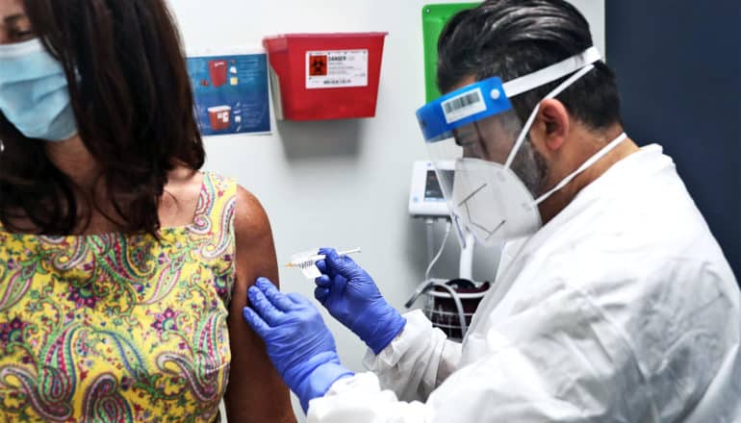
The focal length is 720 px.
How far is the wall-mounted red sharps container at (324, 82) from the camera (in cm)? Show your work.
Edges: (262, 44), (384, 44)
True size ≈ 38.0 cm
Size in the image = 384 - 262 = 122 px
Distance = focal length × true size / size in the image = 720 × 38.0 / 122 = 224.3 cm
